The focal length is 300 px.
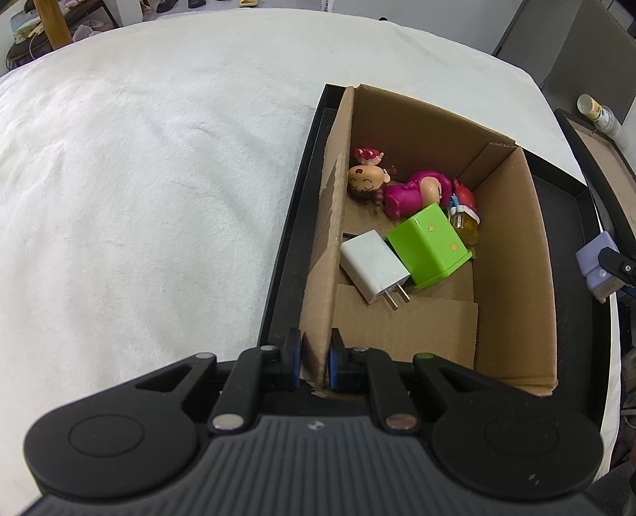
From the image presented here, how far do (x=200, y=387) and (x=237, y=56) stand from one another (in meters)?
0.412

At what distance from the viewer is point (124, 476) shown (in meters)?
0.035

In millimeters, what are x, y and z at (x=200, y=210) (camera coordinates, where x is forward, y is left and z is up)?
(233, 95, 45)

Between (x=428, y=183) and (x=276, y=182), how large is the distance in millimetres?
129

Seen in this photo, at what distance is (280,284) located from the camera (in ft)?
0.709

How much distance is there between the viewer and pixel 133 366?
0.599 feet

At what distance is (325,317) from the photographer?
0.128 metres

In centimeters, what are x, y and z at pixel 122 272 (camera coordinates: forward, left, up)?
(20.7, 15.8, -0.6)

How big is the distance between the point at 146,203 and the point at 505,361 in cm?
31.5

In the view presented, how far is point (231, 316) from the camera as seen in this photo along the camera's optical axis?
0.677ft

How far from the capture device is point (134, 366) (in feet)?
0.600

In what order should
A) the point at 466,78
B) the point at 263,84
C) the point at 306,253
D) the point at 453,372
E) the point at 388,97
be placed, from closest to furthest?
the point at 453,372
the point at 388,97
the point at 306,253
the point at 263,84
the point at 466,78

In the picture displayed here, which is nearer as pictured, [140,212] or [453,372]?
[453,372]

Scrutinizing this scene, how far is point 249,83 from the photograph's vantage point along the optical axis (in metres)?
0.303

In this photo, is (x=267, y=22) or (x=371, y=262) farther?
(x=267, y=22)

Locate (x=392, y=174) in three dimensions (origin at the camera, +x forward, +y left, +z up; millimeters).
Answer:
(245, -69, 79)

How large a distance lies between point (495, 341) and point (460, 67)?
44.7 centimetres

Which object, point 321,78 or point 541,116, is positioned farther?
point 541,116

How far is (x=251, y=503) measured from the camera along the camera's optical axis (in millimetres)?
36

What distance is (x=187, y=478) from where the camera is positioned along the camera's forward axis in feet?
0.129

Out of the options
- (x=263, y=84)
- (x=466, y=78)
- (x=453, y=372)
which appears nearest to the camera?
(x=453, y=372)

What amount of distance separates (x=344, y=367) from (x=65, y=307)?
0.247 meters

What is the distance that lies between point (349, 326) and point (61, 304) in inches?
9.92
